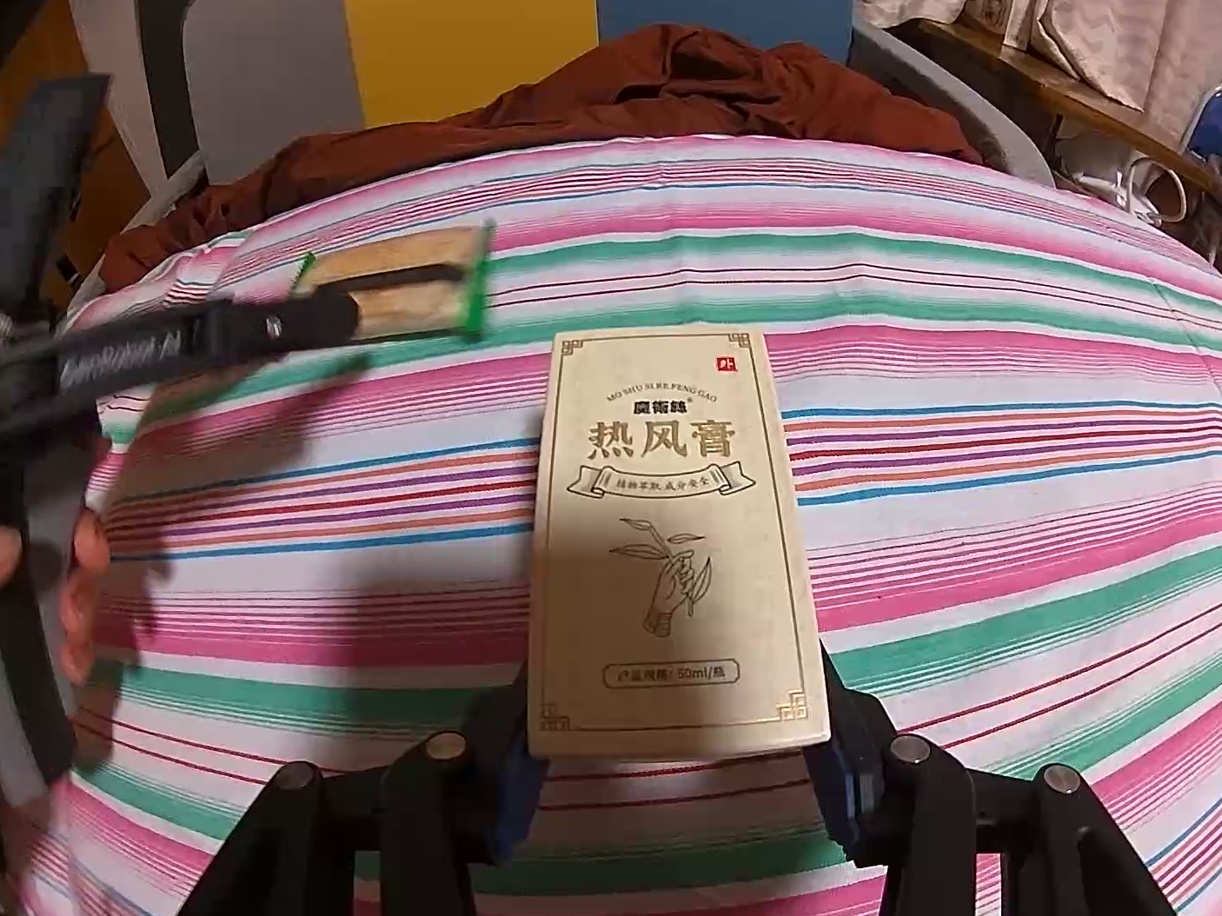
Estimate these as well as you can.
[request] closest to cam between the beige box and the rust-brown cloth?
[reply] beige box
[request] need width of the beige box
(Unit: centimeters) A rough figure will do. Number only.
[reply] 5
[request] Find the distance between the snack pack and the camera. (Unit: centimeters) A rough figure will do. Number only.
[reply] 18
